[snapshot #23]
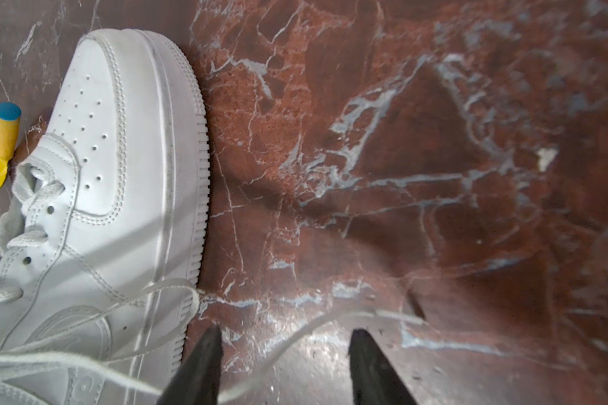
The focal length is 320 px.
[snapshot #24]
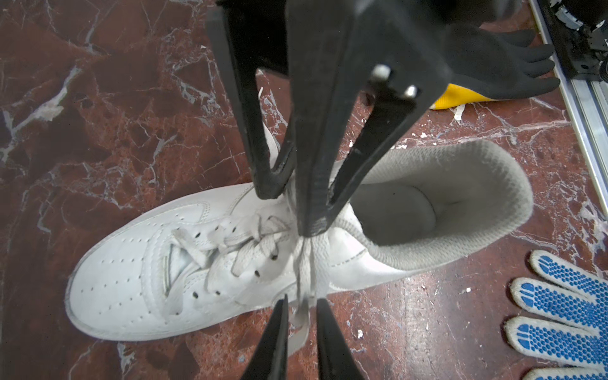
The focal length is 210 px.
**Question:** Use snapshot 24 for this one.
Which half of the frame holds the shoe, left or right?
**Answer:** left

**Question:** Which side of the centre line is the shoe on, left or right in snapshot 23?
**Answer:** left

